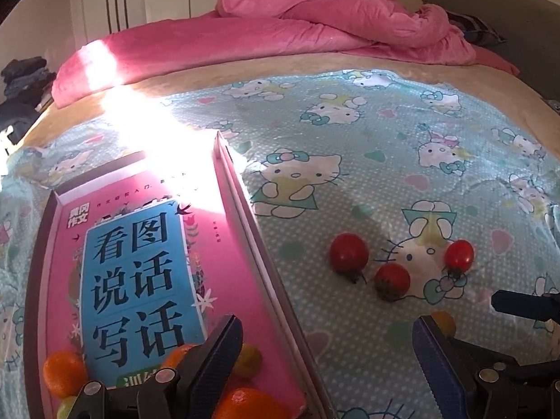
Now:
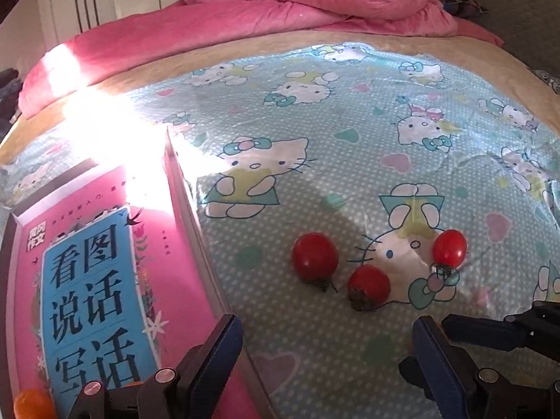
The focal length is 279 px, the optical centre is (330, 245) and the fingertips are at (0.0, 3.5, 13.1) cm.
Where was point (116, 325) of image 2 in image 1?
[165, 298]
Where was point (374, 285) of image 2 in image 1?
[397, 279]
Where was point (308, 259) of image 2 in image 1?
[344, 254]
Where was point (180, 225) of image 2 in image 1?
[232, 218]
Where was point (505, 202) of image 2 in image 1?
[509, 220]
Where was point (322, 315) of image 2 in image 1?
[352, 302]
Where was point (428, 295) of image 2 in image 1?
[439, 293]
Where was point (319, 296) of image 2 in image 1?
[350, 287]
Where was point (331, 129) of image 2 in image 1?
[361, 148]
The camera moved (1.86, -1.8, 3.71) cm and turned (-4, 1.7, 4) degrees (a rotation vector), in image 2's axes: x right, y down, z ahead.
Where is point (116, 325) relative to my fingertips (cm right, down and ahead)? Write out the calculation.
Same point in image 1: (165, 298)
Lens distortion: too large to triangulate
Estimated depth ≈ 14.4 cm
Right of the camera ≈ -14.6 cm
Down from the camera ≈ 5.4 cm
From the fingertips = (right, down, depth) - fingertips = (-14.6, 5.4, 14.4) - (0.0, 3.5, 13.1) = (-14.6, 1.9, 1.3) cm
Would the fingertips close on that exact spot? no
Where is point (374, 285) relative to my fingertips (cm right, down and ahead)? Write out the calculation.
Same point in image 1: (397, 279)
Lens distortion: small
Without the rotation = (397, 279) rotated by (4, -1.7, -4) degrees = (389, 255)
Shift in y = 255 - 285 = -30 px
Pixels from centre = 255 - 245 = 10 px
Depth = (focal length · move down - pixels from centre · move ahead) / shift = (279 · (-1.8) - 10 · 3.71) / (-30) = (-502.2 - 37.1) / (-30) = -539.3 / (-30) = 18.0 cm
Right of the camera = (x - centre x) · depth / focal length = (374 - 330) · 18.0 / 279 = 2.8 cm
Down from the camera = (y - centre y) · depth / focal length = (285 - 245) · 18.0 / 279 = 2.6 cm
From the fingertips = (right, down, depth) - fingertips = (2.8, 2.6, 18.0) - (0.0, 3.5, 13.1) = (2.8, -0.9, 4.9) cm
Would the fingertips close on that exact spot? no
